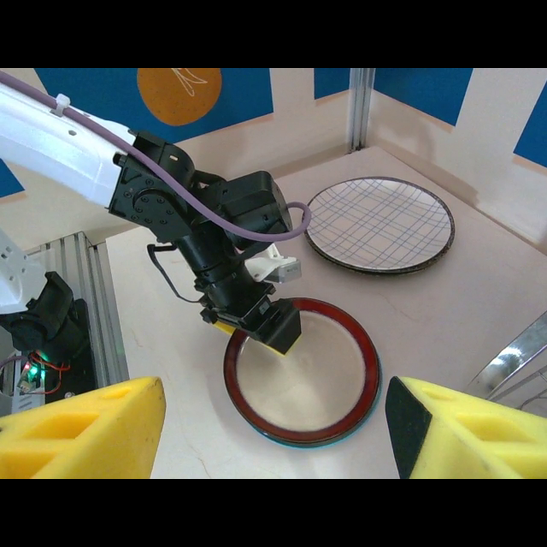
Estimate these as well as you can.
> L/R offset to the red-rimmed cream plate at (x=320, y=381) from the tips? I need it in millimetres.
63 right
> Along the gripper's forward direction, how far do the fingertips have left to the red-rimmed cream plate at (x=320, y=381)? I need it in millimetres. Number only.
274
